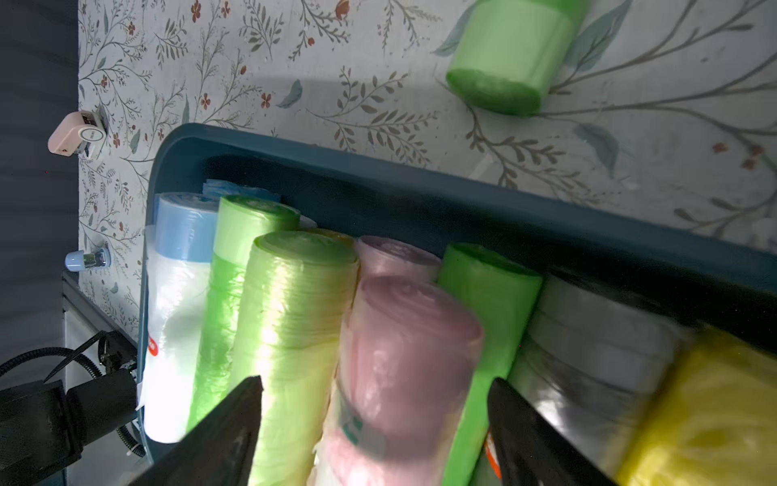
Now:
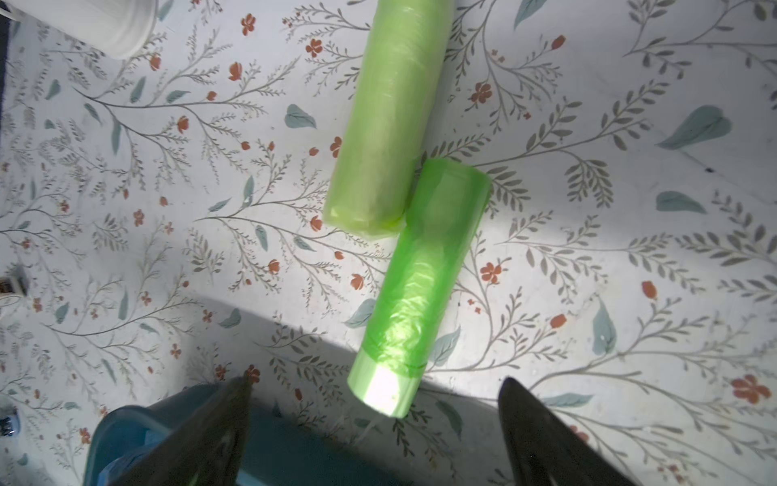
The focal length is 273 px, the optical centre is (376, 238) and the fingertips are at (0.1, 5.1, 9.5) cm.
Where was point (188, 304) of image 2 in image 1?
[246, 93]
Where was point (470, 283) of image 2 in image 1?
out of view
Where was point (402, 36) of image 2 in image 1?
out of view
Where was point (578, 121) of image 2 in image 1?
out of view
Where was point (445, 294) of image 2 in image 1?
out of view
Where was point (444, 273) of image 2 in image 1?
out of view
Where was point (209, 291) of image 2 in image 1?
[268, 70]
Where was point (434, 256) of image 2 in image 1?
out of view
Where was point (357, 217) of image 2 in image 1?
out of view
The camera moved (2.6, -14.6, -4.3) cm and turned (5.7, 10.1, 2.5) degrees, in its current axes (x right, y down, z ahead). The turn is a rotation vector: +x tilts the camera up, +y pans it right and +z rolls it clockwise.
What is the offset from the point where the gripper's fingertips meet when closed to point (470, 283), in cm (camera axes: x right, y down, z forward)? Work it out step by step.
Match in image 1: out of view, so can't triangulate
Depth by eye ≈ 18.5 cm
Right of the camera ≈ 6.4 cm
Down from the camera ≈ 2.9 cm
From the fingertips = (right, down, depth) − fingertips = (6.4, 2.9, 18.5) − (0.1, 5.1, 9.5) = (6.3, -2.2, 9.0) cm
Would closing now pinch that exact spot? no
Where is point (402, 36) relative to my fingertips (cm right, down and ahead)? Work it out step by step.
Match in image 1: out of view, so can't triangulate
Depth by eye ≈ 15.1 cm
Right of the camera ≈ 1.4 cm
Down from the camera ≈ -10.4 cm
From the fingertips = (right, down, depth) − fingertips = (1.4, -10.4, 15.1) − (0.1, 5.1, 9.5) = (1.3, -15.5, 5.6) cm
Would closing now pinch that exact spot? no
